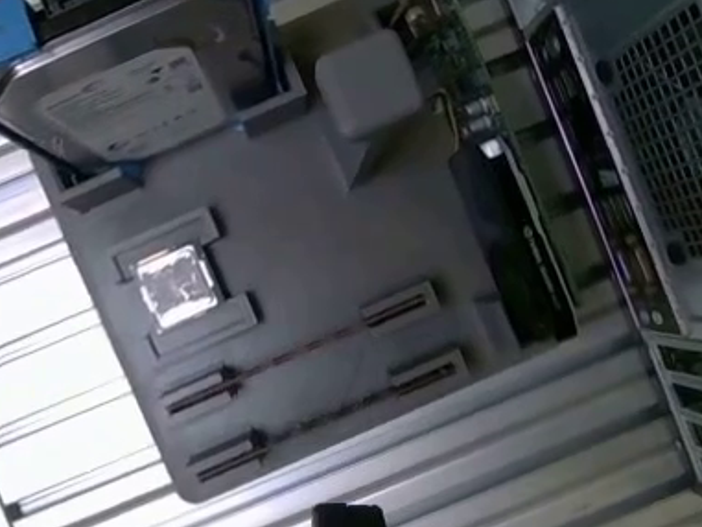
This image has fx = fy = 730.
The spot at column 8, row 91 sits 23 centimeters from the camera.
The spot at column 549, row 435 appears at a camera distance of 38 centimeters.
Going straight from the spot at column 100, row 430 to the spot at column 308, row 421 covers 11 centimeters.
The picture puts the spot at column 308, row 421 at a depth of 37 centimeters.
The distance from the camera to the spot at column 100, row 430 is 37 centimeters.
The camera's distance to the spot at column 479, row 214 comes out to 33 centimeters.
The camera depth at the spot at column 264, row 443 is 36 centimeters.
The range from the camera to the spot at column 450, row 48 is 32 centimeters.
